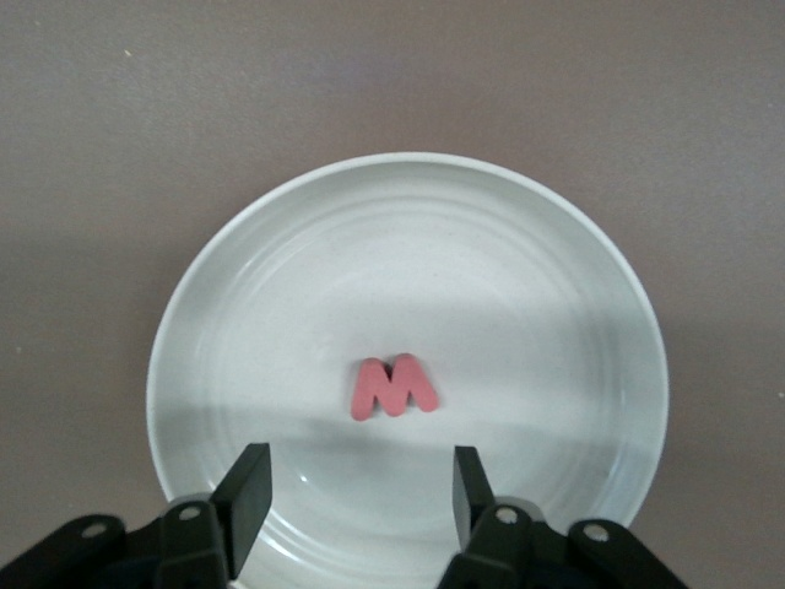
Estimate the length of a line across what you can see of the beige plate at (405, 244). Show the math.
Real size ≈ 19.6 cm
Edge pixels: (149, 371), (666, 371)
Apparent size = 666 − 149 = 517 px
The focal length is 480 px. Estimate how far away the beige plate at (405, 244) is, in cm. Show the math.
Depth = focal length × real size / apparent size = 480 × 19.6 / 517 = 18.2 cm
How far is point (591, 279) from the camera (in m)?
0.180
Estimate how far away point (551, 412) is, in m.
0.200
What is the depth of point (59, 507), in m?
0.211
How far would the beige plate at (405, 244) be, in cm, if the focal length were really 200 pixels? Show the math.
Depth = focal length × real size / apparent size = 200 × 19.6 / 517 = 7.6 cm
